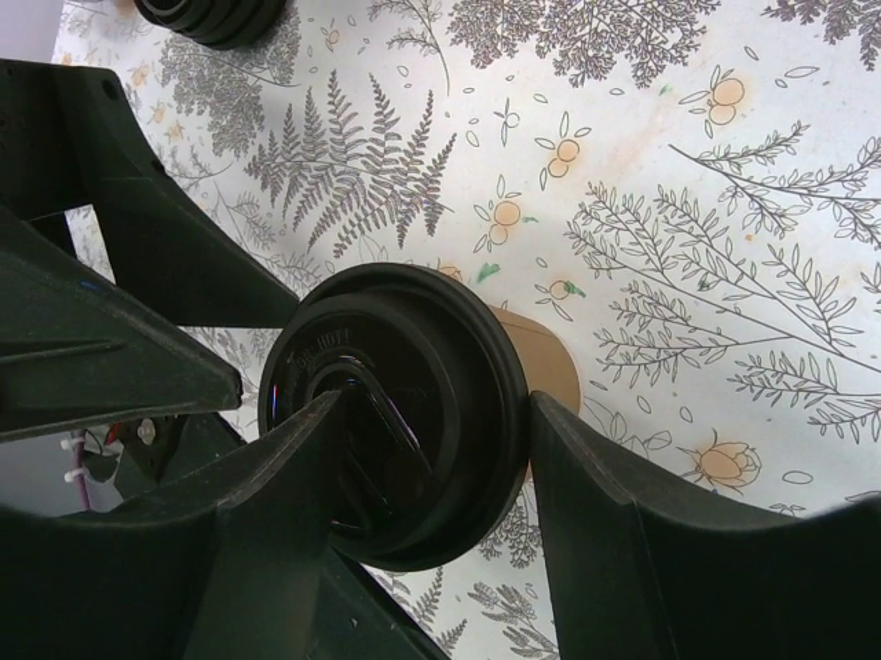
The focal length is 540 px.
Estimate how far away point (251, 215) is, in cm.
34.1
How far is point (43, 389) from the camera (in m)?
0.156
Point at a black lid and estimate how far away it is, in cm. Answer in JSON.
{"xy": [423, 363], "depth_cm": 13.3}
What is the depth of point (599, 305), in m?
0.219
